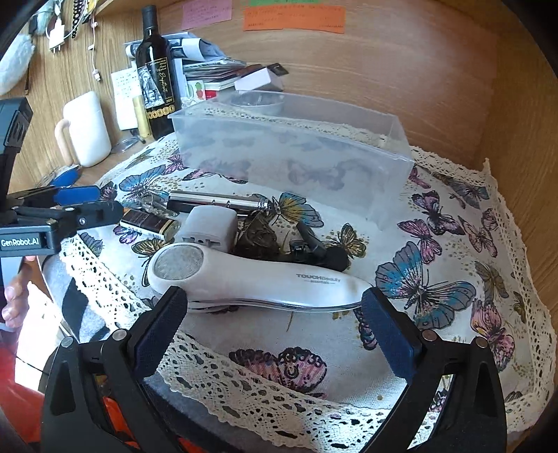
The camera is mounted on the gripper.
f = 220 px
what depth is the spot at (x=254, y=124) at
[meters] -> Roughly 0.171 m.
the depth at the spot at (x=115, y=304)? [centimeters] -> 12.4 cm, roughly.
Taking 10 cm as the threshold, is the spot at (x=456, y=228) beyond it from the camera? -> Yes
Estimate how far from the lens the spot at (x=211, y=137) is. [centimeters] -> 20.1 cm or so.
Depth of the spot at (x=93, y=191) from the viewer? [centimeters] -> It's roughly 17.0 cm from the lens.
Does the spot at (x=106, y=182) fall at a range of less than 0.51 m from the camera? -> Yes
